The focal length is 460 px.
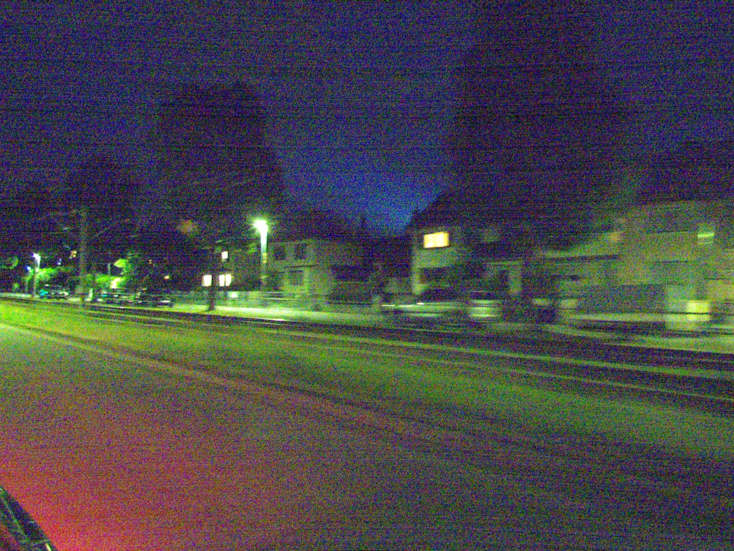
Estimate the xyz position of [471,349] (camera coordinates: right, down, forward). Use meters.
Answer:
(2.44, 1.67, 10.66)

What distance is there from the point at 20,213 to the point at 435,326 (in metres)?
54.9

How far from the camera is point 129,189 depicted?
41.0m

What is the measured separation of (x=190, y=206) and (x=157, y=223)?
27187 mm

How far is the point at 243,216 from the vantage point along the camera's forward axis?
25359 mm

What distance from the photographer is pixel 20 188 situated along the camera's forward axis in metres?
53.6

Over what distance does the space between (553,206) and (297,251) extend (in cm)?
3618

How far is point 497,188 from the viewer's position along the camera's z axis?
15747 mm

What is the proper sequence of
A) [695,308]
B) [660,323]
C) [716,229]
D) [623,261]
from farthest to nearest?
[623,261], [716,229], [660,323], [695,308]

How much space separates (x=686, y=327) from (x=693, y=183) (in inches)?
647

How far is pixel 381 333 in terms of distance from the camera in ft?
43.5

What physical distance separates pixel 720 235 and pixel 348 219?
2122 inches

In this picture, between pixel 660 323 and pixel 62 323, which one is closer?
pixel 660 323

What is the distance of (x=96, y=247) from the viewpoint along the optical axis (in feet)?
126

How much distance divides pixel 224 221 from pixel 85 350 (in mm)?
17985

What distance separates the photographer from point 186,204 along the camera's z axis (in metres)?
27.3

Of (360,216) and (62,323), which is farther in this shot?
(360,216)

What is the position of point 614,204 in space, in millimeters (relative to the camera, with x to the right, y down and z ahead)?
(7405, -2077, 13717)

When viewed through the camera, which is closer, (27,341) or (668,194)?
(27,341)

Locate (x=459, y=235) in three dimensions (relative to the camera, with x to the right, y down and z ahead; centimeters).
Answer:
(679, -284, 3340)

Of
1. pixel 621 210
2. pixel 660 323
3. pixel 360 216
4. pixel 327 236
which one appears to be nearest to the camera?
pixel 660 323

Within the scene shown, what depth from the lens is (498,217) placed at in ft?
49.6

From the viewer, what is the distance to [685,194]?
23147mm
